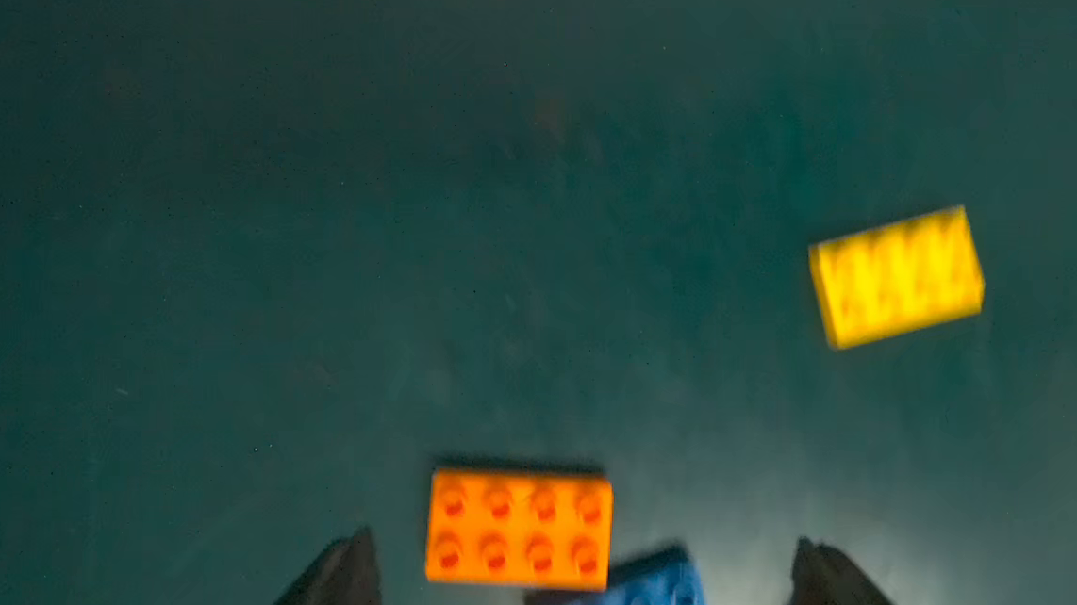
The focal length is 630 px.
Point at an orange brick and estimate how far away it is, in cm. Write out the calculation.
Pixel: (522, 531)
Endpoints: (429, 523), (610, 533)
Apparent size = sqrt((610 - 429)**2 + (533 - 523)**2) = 181 px
True size ~ 6.5 cm
Distance from the camera = focal length * true size / apparent size = 630 * 6.5 / 181 = 22.6 cm
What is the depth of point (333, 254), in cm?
24.2
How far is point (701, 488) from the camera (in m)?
0.25
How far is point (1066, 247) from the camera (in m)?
0.28
